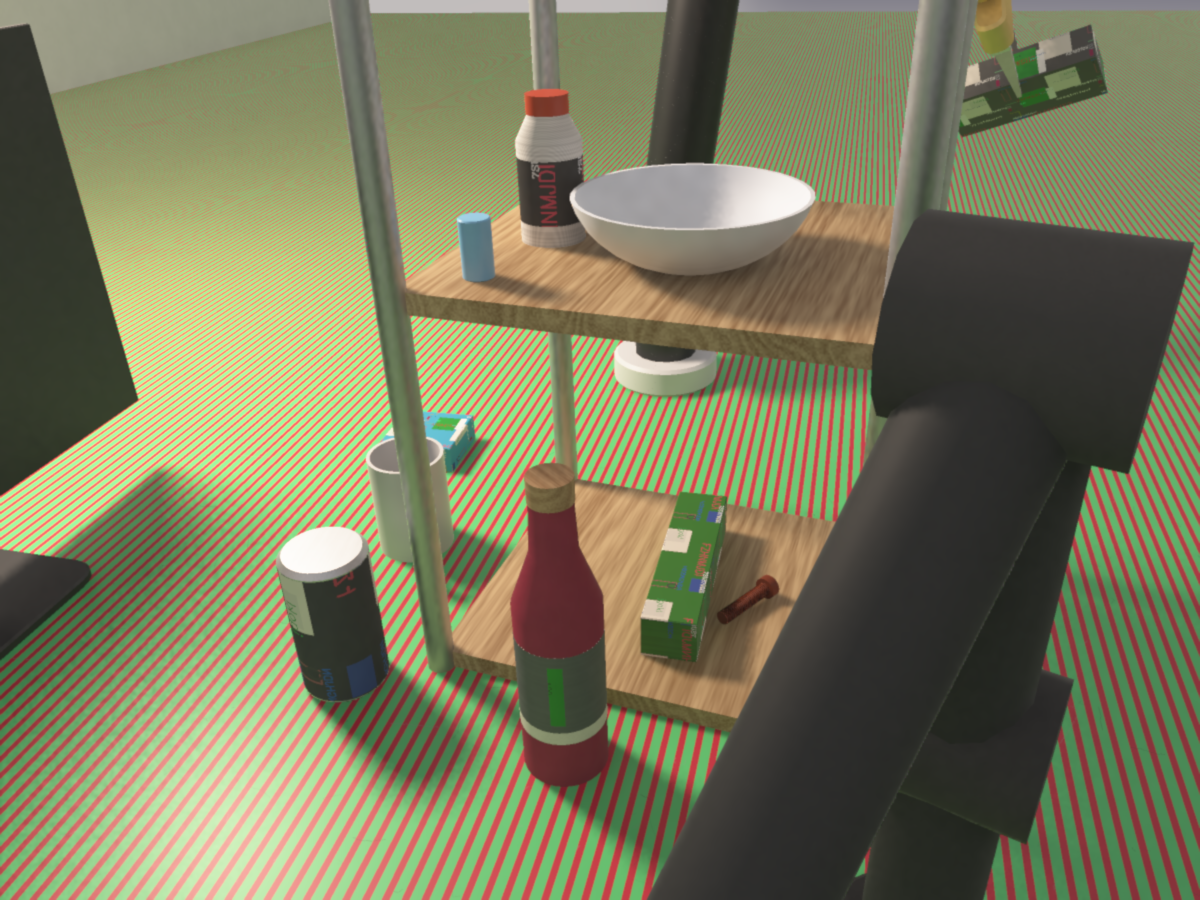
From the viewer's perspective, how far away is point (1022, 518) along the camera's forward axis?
1.018 feet

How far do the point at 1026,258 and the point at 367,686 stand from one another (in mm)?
592

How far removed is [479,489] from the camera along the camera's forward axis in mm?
1013

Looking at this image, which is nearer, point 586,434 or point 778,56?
point 586,434

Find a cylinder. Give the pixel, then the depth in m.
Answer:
(476, 247), 0.627 m

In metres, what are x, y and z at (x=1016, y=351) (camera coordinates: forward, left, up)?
(0.299, -0.126, 0.030)

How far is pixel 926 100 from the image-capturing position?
46.0cm

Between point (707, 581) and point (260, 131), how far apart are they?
2.280m

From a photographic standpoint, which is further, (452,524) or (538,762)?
(452,524)

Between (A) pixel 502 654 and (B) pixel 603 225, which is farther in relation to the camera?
(A) pixel 502 654

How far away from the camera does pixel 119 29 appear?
3.491 meters

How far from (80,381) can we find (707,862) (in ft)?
2.842

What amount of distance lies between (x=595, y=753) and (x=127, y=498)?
2.021 feet

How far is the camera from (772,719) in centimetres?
32.0

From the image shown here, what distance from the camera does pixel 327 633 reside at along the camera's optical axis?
712 millimetres

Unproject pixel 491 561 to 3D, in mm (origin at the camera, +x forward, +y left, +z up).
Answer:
(903, 100, -102)

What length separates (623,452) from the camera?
1.071 metres

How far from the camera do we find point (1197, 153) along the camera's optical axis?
2.129 meters
